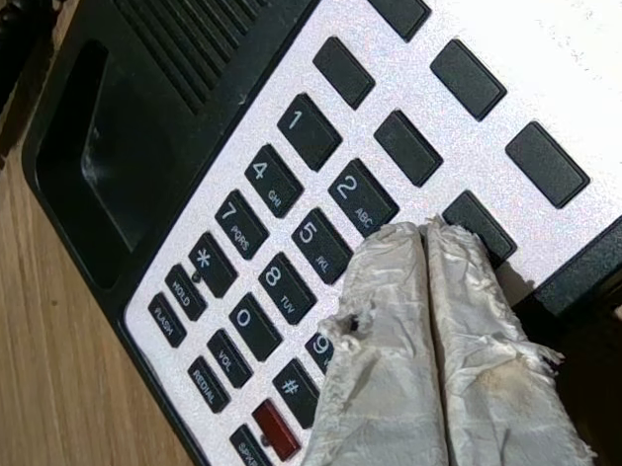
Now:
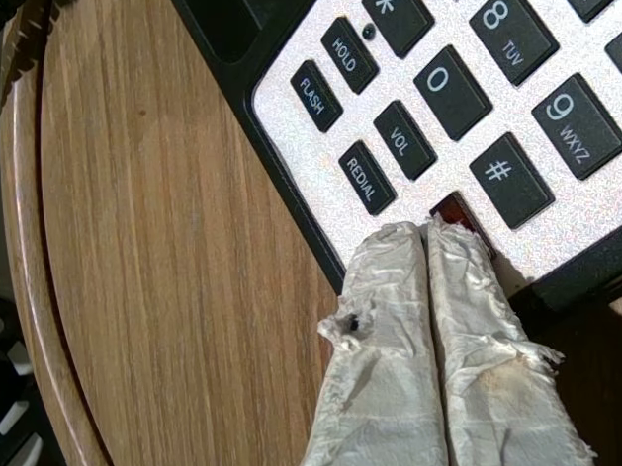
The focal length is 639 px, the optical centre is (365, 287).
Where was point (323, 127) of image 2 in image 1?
[174, 345]
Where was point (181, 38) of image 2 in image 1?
hidden
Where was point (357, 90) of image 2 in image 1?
[193, 319]
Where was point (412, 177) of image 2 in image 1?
[238, 387]
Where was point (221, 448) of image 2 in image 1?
out of view
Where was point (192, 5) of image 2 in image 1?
[74, 242]
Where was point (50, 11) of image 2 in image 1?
out of view
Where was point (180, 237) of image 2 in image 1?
[91, 408]
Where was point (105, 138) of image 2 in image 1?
[24, 323]
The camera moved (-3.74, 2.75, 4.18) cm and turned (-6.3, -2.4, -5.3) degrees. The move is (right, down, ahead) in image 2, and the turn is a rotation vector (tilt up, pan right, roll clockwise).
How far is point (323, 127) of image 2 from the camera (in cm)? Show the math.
Same point in image 1: (174, 345)
Lens distortion: small
Corrected for the turn = (174, 345) rotated by (6.3, 2.4, 5.3) degrees = (202, 258)
Shift in y = 258 - 127 = 131 px
Pixels from centre = 258 - 287 = -29 px
Depth = (focal length * move down - pixels from centre * move ahead) / shift = (639 * 2.75 - (-29) * 4.18) / 131 = (1757.25 - (-121.22)) / 131 = 1878.47 / 131 = 14.3 cm
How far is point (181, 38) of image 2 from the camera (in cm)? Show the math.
Same point in image 1: hidden, so can't triangulate
Depth ~ 20.5 cm
